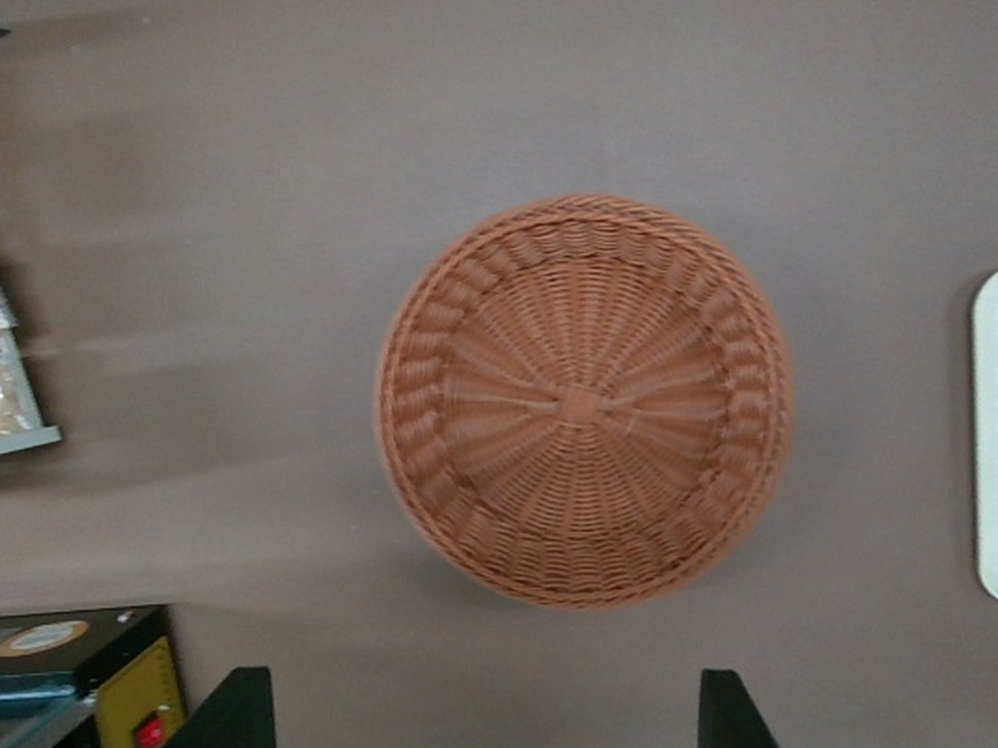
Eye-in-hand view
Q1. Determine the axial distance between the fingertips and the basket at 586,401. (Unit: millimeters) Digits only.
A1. 396

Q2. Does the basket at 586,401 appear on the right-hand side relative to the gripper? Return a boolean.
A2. true

